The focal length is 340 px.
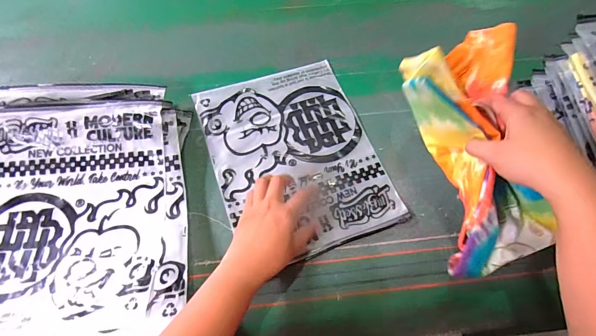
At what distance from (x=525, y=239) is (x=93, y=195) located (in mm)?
575

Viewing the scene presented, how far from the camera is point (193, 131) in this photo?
1.824ft

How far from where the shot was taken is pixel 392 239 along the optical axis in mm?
482

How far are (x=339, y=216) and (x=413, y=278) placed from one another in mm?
130

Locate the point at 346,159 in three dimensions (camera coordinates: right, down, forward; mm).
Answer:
(77, -13, 534)

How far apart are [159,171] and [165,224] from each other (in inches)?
3.14

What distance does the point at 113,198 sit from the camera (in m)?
0.48

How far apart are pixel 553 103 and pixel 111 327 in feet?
2.25

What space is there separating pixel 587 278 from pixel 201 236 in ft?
1.40

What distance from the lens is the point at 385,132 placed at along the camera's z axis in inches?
21.97

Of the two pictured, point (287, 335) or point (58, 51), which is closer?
point (287, 335)

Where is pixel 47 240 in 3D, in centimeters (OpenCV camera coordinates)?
(-33.6, 9.7, 45.4)

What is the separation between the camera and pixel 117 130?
1.635 ft

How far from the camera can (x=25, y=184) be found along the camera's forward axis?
0.49 metres

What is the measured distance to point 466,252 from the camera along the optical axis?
0.36 m

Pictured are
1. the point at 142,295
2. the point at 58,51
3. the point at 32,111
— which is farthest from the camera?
the point at 58,51

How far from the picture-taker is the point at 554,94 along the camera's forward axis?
522 mm

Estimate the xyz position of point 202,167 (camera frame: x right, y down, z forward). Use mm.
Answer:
(-149, 0, 529)

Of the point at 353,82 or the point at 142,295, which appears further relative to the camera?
the point at 353,82

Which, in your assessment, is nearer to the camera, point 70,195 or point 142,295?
point 142,295

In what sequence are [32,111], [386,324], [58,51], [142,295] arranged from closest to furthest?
1. [142,295]
2. [386,324]
3. [32,111]
4. [58,51]

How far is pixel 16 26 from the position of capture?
0.68 m

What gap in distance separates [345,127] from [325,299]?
0.27m
